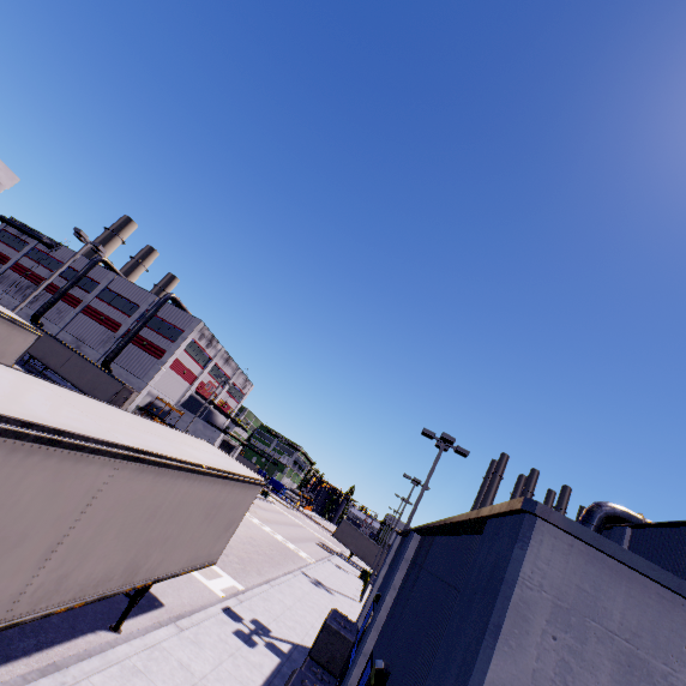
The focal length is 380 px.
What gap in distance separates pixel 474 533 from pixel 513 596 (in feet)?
7.29

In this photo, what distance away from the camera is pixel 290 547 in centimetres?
3632

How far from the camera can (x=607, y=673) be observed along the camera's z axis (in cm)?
196

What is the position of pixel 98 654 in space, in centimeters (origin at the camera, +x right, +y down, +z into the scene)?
(-487, 620, 800)

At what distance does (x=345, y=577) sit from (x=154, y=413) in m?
31.1

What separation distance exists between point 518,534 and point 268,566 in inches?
1007

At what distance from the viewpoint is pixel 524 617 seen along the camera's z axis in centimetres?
208

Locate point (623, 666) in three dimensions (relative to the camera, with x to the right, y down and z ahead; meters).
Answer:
(1.40, 1.61, 1.96)

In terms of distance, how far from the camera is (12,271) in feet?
186

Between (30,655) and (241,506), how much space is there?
5.76 metres

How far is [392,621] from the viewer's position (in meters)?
7.39

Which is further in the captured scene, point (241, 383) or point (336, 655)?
point (241, 383)

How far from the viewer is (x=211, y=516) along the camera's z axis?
34.6 feet

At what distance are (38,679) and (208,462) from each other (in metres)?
4.36

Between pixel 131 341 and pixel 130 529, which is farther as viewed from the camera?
pixel 131 341

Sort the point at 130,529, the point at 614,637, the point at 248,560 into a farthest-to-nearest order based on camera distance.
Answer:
the point at 248,560 > the point at 130,529 > the point at 614,637

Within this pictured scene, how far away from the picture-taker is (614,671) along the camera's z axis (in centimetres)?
196

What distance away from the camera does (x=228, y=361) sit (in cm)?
6100

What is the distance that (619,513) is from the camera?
17335mm

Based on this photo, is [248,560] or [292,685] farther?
[248,560]

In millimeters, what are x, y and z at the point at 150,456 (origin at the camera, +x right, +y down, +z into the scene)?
(-3436, 2012, 6990)

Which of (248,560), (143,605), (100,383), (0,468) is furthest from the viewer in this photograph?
(100,383)

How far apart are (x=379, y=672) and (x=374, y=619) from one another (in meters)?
3.81
